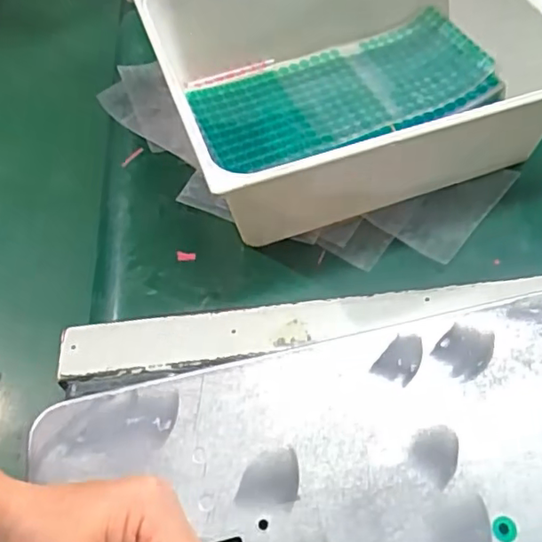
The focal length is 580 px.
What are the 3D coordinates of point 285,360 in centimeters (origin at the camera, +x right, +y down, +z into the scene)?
(0.9, 5.1, 34.0)

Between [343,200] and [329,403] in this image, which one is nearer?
[329,403]

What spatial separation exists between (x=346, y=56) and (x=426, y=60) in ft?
0.291

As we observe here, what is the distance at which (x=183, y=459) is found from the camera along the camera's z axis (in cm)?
31.5

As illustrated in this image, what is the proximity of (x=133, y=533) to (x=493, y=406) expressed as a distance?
0.196 meters

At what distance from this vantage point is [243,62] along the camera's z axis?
649 mm

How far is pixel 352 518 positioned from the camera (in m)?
0.295

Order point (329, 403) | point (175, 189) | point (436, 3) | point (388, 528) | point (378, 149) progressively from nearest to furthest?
1. point (388, 528)
2. point (329, 403)
3. point (378, 149)
4. point (175, 189)
5. point (436, 3)

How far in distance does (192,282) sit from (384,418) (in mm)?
248

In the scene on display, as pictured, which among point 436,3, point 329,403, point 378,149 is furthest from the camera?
point 436,3

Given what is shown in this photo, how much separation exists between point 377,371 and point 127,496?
151 millimetres

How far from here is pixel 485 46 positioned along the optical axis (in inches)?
24.09

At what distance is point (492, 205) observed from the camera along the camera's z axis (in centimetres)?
54.4

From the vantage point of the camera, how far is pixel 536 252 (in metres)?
0.519

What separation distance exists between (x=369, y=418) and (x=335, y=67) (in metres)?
0.440

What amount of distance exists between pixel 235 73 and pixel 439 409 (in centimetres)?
46.1

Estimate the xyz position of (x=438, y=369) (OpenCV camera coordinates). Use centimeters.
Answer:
(9.6, 5.6, 33.1)

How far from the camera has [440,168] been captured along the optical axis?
51.5 cm

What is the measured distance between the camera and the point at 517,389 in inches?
12.68

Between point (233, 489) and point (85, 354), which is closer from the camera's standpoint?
point (233, 489)

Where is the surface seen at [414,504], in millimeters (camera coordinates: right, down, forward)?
(73, 117, 296)

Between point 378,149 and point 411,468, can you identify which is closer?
point 411,468

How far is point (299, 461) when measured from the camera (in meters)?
0.310
